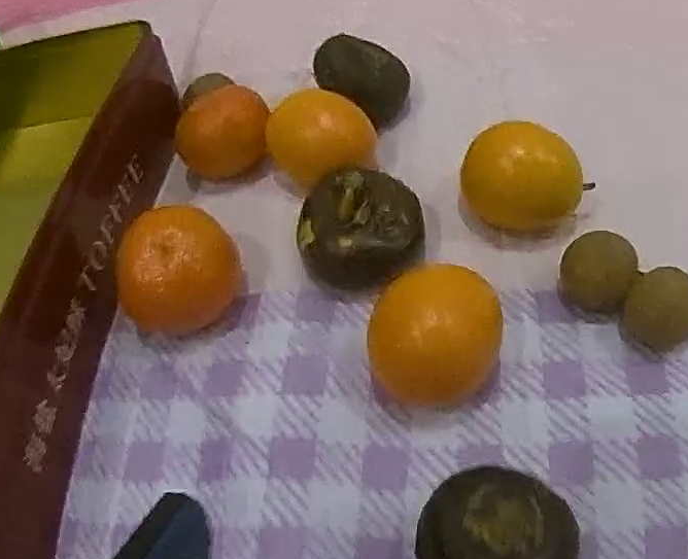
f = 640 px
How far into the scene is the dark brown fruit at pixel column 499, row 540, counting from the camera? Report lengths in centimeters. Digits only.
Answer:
13.6
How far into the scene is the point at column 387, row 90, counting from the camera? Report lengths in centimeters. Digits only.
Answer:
25.0
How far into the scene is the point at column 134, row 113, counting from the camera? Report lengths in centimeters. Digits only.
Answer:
23.9
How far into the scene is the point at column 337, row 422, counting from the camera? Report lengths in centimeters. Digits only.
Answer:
18.5
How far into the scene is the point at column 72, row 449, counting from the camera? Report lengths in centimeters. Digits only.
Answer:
19.1
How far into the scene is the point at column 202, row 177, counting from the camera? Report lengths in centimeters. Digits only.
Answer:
26.0
